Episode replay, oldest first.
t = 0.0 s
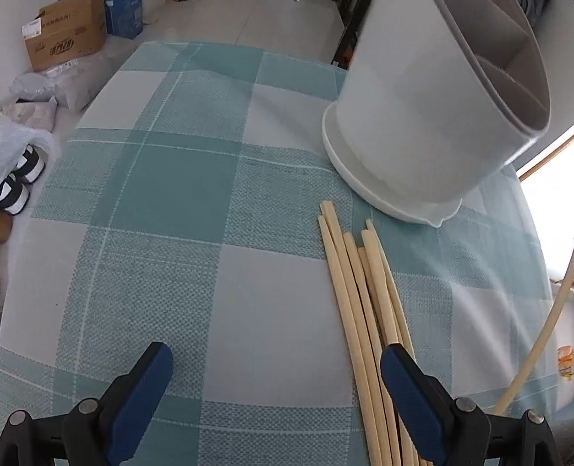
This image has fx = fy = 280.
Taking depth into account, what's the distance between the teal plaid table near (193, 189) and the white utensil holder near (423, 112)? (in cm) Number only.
11.9
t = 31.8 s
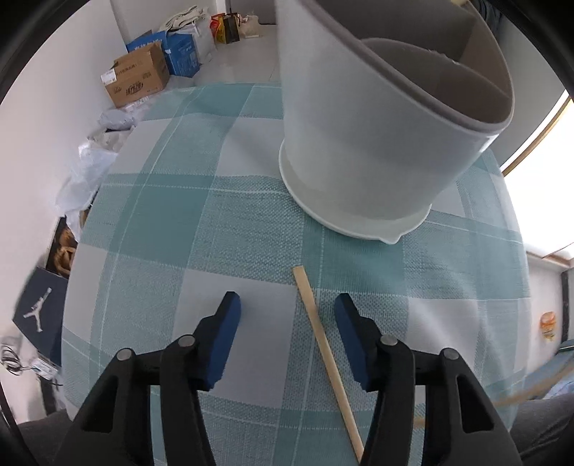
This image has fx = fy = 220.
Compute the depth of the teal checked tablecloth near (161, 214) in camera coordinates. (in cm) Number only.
14.0
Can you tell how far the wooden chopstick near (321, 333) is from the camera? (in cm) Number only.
11.6
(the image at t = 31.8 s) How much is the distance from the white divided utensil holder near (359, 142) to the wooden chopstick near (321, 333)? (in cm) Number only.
9.8
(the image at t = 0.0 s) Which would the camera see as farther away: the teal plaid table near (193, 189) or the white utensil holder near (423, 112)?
teal plaid table
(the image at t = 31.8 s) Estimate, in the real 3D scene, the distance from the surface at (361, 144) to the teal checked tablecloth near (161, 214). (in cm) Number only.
13.7
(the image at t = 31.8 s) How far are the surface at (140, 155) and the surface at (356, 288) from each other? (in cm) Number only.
21.2
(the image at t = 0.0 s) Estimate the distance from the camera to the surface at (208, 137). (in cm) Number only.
16.5
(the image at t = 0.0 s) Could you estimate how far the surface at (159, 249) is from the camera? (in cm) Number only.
12.6
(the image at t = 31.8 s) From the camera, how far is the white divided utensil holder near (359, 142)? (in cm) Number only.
6.8
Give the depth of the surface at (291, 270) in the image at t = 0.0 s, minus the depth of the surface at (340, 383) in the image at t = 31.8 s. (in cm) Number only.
3.4
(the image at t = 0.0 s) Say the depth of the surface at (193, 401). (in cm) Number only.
9.9
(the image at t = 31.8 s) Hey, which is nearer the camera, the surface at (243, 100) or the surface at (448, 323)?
surface at (448, 323)
